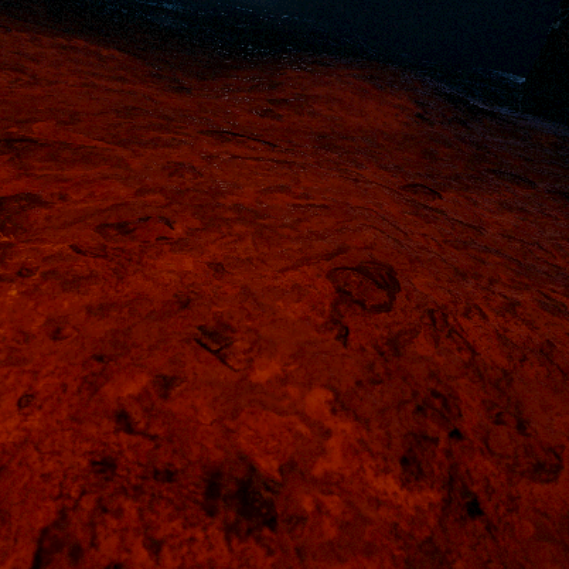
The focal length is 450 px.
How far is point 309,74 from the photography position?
282 centimetres

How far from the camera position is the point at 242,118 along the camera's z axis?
2100 mm

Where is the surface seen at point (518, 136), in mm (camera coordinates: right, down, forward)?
(1404, -905, 2909)

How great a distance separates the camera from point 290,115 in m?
2.22

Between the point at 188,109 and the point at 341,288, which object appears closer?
the point at 341,288

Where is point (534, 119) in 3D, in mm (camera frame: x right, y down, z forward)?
(1739, -1170, 3386)

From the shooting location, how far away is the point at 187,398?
1.99ft

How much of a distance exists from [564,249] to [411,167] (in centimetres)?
65

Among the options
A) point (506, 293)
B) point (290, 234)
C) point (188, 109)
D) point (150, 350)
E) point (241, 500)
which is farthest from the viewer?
point (188, 109)

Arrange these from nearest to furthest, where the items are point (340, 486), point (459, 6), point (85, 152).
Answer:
point (340, 486) < point (85, 152) < point (459, 6)

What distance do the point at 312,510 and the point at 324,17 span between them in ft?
27.2

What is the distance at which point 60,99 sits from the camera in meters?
1.63

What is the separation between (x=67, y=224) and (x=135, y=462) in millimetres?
601

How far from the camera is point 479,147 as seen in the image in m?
2.47

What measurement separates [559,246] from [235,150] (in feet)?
3.61

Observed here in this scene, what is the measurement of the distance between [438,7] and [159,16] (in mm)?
5101

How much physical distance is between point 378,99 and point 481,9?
6160 millimetres

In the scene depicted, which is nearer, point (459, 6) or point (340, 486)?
point (340, 486)

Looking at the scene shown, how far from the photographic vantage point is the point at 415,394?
2.39ft

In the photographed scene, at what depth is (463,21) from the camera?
7.28 meters

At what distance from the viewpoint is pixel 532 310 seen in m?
1.11

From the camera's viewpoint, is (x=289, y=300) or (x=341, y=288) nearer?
(x=289, y=300)

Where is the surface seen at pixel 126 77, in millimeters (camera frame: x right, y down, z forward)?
(-791, -1032, 2159)
